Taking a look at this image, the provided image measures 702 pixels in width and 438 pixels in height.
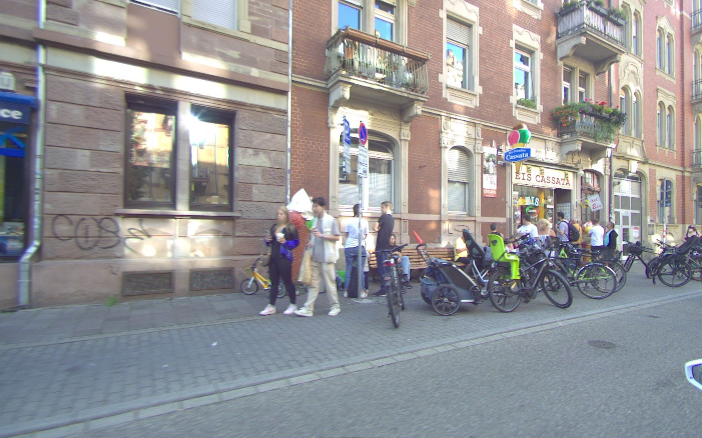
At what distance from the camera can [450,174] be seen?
35.1 feet

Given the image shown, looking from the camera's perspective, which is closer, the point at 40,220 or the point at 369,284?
the point at 40,220

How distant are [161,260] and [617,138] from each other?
17.7 metres

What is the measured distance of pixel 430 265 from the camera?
19.5ft

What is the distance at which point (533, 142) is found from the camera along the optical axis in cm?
1249

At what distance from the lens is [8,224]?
597 centimetres

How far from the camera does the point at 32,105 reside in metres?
5.67

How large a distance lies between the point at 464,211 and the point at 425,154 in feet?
7.57

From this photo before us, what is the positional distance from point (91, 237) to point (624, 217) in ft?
63.9

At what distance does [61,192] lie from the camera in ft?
19.0

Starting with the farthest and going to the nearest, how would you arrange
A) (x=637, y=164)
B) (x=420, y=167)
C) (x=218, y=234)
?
(x=637, y=164) → (x=420, y=167) → (x=218, y=234)

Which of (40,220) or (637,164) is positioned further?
(637,164)

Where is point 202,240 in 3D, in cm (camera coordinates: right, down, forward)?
(-291, 35, 689)

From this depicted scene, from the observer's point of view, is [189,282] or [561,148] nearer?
[189,282]

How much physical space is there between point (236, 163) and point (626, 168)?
16.8m

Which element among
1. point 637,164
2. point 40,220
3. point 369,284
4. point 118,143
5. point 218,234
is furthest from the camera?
point 637,164

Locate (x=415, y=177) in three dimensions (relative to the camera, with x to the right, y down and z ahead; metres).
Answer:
(1.67, -1.14, 9.73)

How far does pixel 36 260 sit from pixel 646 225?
855 inches

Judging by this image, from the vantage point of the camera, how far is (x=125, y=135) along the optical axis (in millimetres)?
6502

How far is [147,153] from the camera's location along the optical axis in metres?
6.73

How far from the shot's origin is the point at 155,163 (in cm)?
676

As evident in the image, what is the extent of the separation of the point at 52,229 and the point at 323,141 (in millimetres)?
5191

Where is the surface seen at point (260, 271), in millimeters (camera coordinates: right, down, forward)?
(-1910, 985, 7342)
